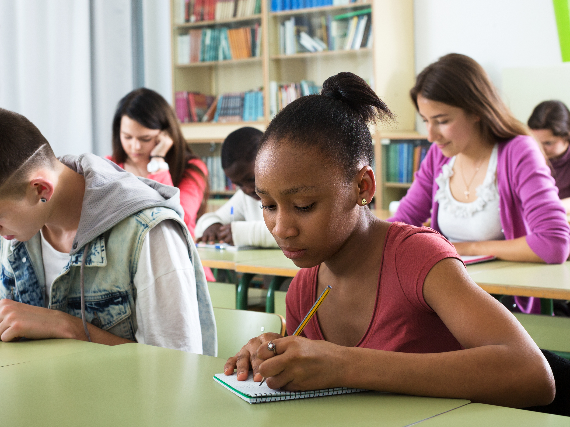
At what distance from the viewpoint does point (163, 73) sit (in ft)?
19.2

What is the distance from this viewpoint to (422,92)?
214 cm

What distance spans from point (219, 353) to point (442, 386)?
82 cm

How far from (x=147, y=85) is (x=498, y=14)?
10.2 ft

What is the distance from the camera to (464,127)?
2.17 meters

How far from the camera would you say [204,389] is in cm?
88

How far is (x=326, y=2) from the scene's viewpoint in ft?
15.5

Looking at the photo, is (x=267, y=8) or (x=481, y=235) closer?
(x=481, y=235)

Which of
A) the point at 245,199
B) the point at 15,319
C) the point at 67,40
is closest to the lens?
the point at 15,319

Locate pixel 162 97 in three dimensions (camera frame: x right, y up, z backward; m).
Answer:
(-0.59, 0.55, -2.93)

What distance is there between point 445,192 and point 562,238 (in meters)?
0.48

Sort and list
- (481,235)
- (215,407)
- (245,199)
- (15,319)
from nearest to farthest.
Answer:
(215,407), (15,319), (481,235), (245,199)

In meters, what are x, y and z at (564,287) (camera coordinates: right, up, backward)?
(0.76, -0.20, -1.72)

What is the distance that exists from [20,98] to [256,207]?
257 centimetres

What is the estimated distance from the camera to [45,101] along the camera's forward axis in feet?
15.5

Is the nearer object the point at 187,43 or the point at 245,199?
the point at 245,199

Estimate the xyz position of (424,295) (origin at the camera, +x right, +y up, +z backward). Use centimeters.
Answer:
(20, -12, -92)

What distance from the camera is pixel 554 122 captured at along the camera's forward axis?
12.4ft

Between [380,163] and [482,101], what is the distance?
8.48ft

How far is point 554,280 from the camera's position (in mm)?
1820

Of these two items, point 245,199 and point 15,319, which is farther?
point 245,199

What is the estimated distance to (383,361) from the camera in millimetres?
821

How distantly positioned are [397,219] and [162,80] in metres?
3.89
